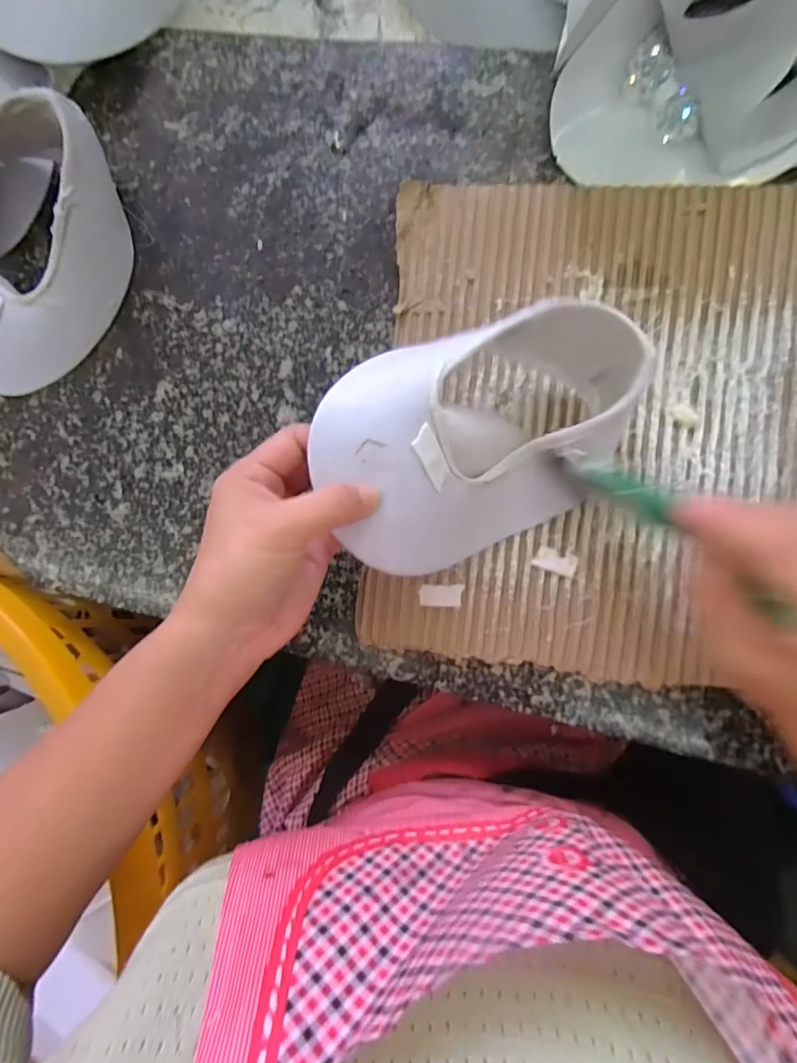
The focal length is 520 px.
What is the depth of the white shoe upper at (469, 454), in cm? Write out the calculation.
Opposite edges: (312, 487), (640, 330)
Actual span ≈ 18.1 cm
Span in the image = sqrt((640 - 312)^2 + (487 - 330)^2) = 364 px
Depth = focal length * actual span / span in the image = 520 * 18.1 / 364 = 25.9 cm
